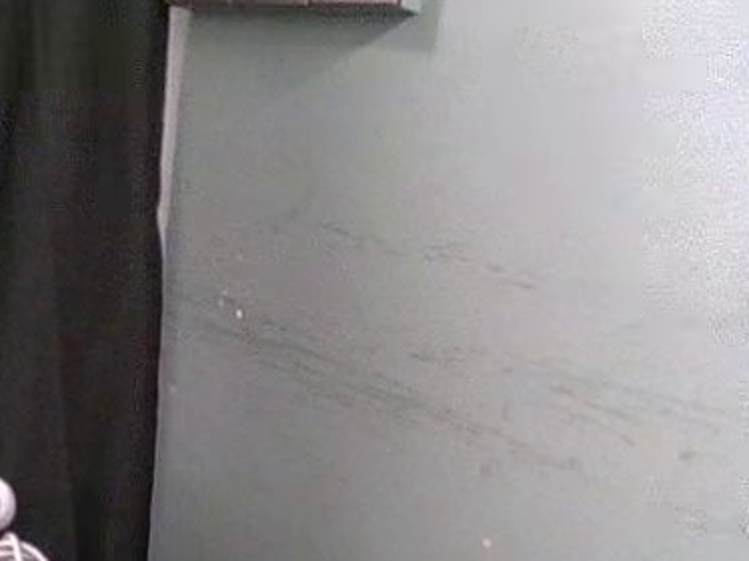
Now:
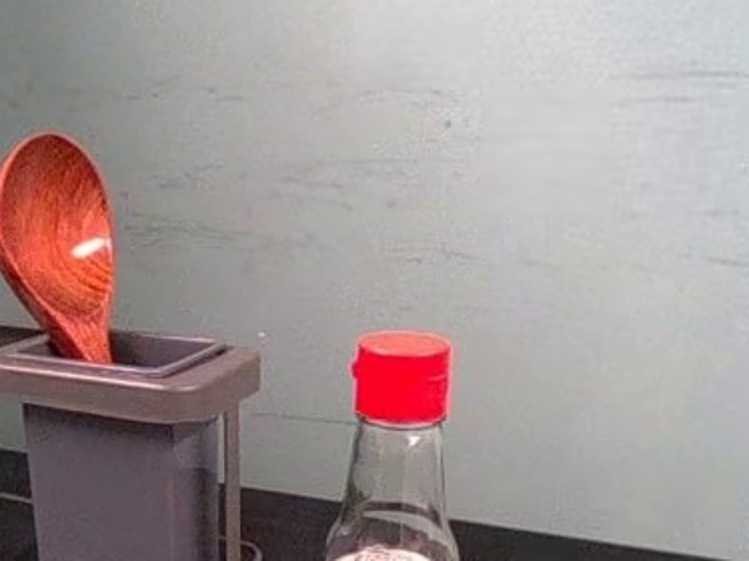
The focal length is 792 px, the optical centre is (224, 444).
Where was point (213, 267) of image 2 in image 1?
[448, 454]
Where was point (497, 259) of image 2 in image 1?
out of view
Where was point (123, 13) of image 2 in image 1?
[413, 161]
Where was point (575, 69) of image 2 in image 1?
out of view
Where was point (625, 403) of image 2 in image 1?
out of view
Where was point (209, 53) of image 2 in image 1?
[502, 228]
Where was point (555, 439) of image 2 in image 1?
out of view
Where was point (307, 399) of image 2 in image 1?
out of view
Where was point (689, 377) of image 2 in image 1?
out of view
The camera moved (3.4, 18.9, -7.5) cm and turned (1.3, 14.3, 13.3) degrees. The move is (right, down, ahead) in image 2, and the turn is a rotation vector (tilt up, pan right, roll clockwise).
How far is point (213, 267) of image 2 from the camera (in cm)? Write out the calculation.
Same point in image 1: (448, 454)
Lens distortion: small
Without the rotation = (448, 454) rotated by (-1.3, -14.3, -13.3) degrees = (245, 444)
Parallax in y = 444 - 267 = 177 px
Pixels from centre = 444 - 444 = 0 px
Depth = (focal length * move down - pixels from centre * move ahead) / parallax = (792 * 18.9 - 0 * (-7.5)) / 177 = (14968.8 - 0) / 177 = 14968.8 / 177 = 84.6 cm
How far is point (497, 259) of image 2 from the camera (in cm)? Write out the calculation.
Same point in image 1: out of view, so can't triangulate
Depth ≈ 73.5 cm
